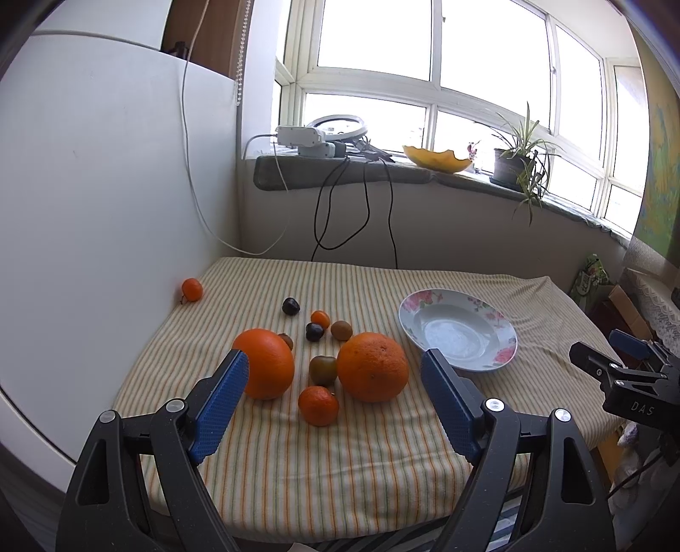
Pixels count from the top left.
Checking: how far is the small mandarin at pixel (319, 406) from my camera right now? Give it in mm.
Seen from the camera, the small mandarin at pixel (319, 406) lies at a depth of 212 millimetres.
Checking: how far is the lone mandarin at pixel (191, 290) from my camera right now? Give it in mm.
Seen from the camera, the lone mandarin at pixel (191, 290) lies at a depth of 368 millimetres.
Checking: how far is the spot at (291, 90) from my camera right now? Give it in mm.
Seen from the camera, the spot at (291, 90) lies at a depth of 1025 millimetres.
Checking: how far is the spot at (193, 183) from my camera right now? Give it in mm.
Seen from the camera, the spot at (193, 183) lies at a depth of 379 millimetres.
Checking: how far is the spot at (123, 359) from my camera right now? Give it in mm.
Seen from the camera, the spot at (123, 359) lies at a depth of 229 millimetres.
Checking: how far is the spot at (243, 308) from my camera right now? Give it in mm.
Seen from the camera, the spot at (243, 308) lies at a depth of 375 millimetres.
